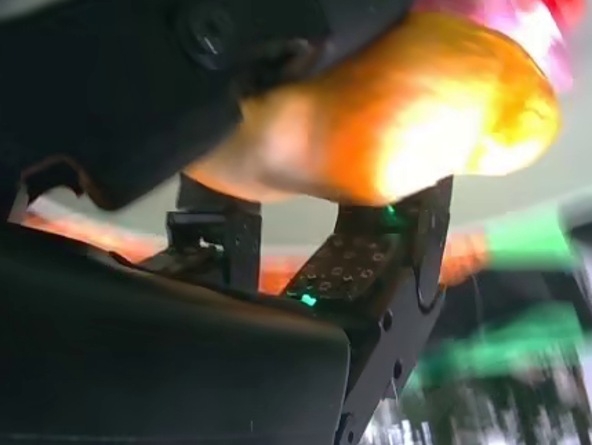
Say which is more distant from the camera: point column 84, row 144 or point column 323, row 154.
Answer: point column 323, row 154
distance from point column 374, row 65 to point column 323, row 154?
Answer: 19 mm
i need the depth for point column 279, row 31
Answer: 80 mm
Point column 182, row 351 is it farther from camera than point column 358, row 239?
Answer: no
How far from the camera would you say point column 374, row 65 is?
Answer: 96 mm
